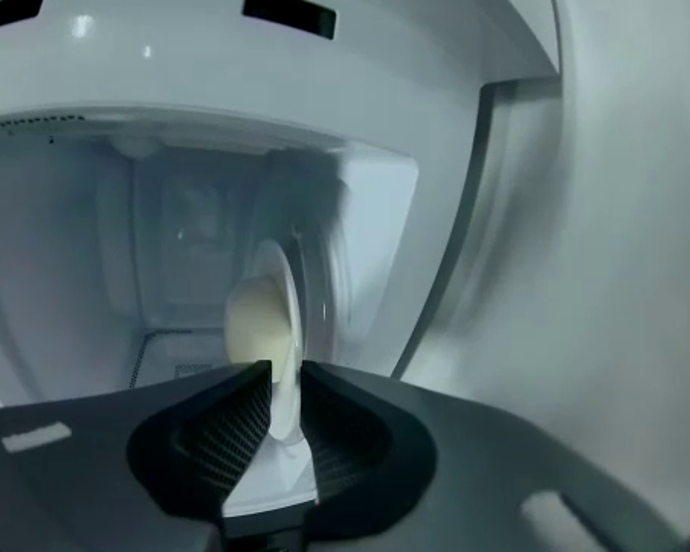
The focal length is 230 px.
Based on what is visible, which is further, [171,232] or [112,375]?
[171,232]

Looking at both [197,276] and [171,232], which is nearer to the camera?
[171,232]

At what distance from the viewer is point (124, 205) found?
0.198 m

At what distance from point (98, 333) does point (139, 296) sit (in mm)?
97

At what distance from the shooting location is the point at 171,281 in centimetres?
28.3

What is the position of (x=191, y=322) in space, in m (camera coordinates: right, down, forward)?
(-0.246, 0.083, 0.322)

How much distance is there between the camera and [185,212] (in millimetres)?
256

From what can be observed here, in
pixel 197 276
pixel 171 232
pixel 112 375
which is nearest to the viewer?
pixel 112 375

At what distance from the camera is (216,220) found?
0.281 metres

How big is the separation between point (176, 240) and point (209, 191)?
0.288 ft

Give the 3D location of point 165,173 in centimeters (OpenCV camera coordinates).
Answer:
(-22.7, -13.2, 22.0)

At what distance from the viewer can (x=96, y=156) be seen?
0.435 ft

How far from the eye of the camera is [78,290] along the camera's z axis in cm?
13.4

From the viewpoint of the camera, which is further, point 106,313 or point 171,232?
point 171,232

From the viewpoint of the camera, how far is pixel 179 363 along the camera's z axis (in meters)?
0.281

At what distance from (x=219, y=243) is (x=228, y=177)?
97mm

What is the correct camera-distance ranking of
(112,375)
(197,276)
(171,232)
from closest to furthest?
1. (112,375)
2. (171,232)
3. (197,276)

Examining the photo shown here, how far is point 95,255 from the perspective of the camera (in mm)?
164

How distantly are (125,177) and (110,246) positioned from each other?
91 millimetres

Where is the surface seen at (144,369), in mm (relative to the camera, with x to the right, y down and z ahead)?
(-265, 140, 232)

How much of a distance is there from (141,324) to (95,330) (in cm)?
10.4

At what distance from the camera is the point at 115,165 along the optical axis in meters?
0.165
